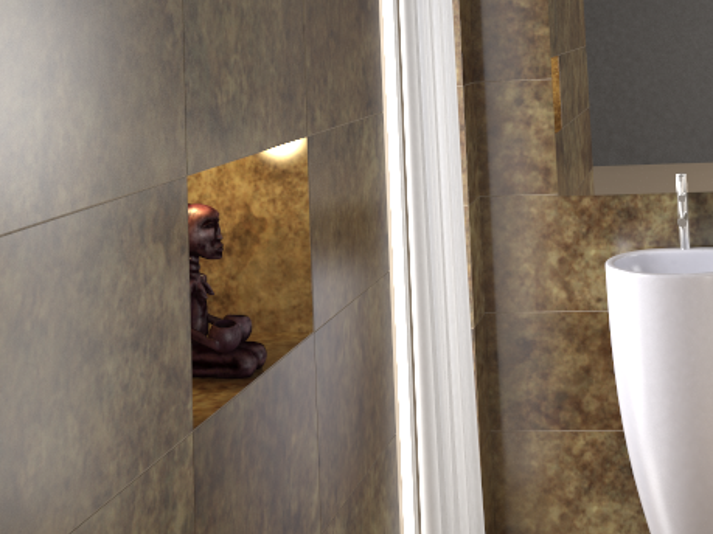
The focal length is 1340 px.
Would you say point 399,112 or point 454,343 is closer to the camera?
point 454,343

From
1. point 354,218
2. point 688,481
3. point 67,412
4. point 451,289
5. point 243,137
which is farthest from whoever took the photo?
point 688,481

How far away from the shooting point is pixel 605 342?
14.2ft

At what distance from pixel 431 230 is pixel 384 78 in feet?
2.78

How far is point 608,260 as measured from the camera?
4.08 m

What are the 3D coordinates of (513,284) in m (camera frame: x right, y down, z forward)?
(0.49, 0.06, 4.37)

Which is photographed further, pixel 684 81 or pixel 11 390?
pixel 684 81

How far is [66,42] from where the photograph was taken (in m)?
1.64

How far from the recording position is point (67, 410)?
171 centimetres

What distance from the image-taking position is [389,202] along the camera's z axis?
13.7 ft

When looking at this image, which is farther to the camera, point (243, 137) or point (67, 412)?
point (243, 137)

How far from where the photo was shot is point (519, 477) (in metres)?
4.47

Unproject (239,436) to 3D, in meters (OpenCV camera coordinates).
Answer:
(-0.17, 0.25, 2.27)

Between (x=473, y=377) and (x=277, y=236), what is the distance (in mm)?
1357

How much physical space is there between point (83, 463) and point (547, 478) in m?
2.87

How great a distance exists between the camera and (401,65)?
163 inches

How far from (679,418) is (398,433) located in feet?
2.84

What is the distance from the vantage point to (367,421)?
119 inches

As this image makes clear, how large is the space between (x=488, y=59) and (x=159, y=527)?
255 centimetres

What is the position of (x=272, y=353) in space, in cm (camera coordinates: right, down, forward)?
(-14, 14, 250)

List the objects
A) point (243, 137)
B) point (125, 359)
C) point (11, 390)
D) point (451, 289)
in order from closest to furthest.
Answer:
point (11, 390) → point (125, 359) → point (243, 137) → point (451, 289)

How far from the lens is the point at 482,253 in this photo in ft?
14.3

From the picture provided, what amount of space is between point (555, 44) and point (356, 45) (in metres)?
1.43
